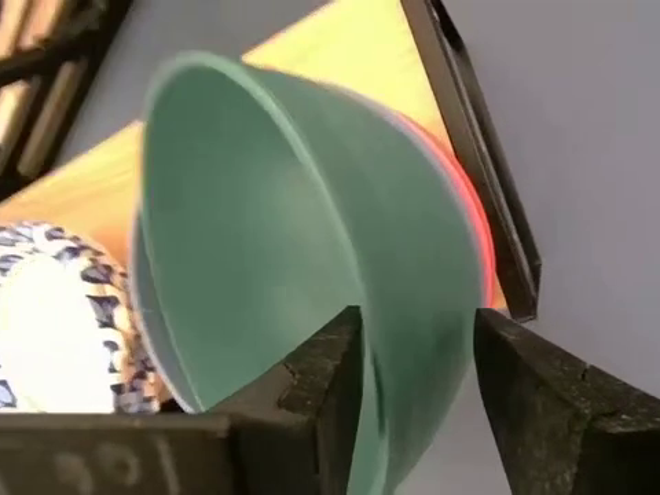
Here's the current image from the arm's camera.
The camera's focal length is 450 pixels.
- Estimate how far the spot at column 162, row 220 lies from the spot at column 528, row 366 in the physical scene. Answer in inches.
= 6.2
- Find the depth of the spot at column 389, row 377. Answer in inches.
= 3.7
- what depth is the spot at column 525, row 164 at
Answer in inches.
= 14.0
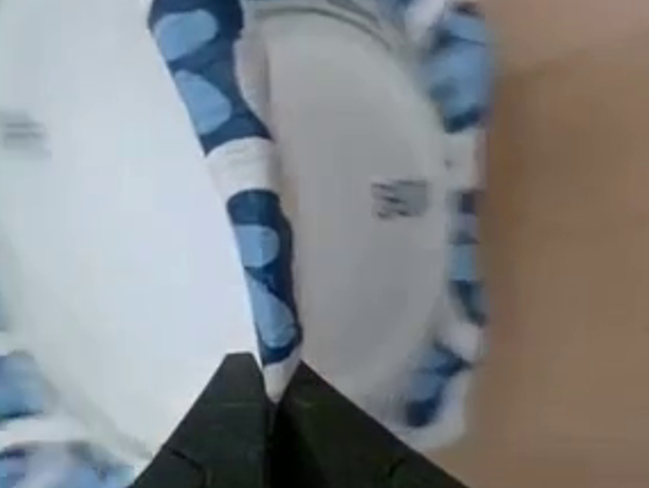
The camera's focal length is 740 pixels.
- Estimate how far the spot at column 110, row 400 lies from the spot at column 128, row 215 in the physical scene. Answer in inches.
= 1.8
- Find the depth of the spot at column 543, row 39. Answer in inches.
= 7.6
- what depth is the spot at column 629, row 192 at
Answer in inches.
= 7.1
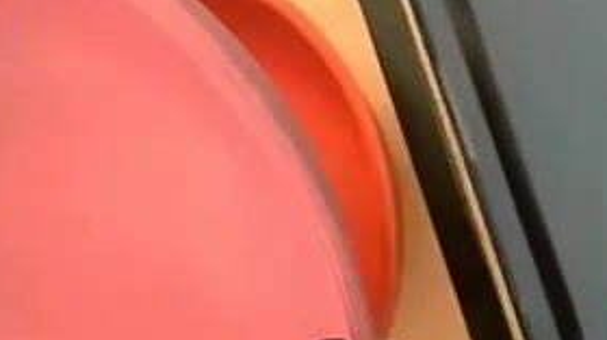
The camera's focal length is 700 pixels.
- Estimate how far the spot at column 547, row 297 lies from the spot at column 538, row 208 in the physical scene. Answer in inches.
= 1.8
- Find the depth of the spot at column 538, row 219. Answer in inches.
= 14.1
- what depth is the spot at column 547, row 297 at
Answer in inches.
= 13.8
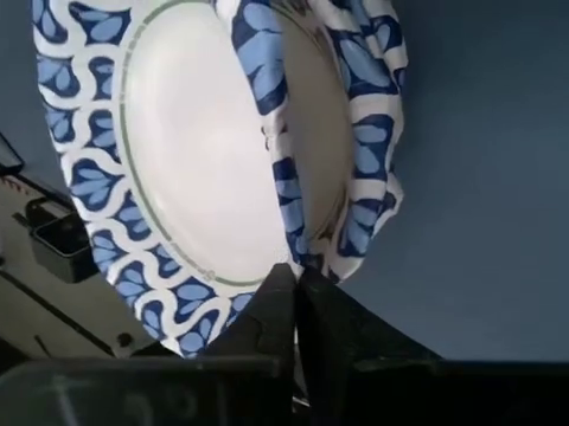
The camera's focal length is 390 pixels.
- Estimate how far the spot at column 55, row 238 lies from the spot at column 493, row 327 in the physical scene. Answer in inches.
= 11.1
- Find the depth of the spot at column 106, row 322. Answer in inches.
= 73.6
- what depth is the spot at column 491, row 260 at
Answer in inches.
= 7.1
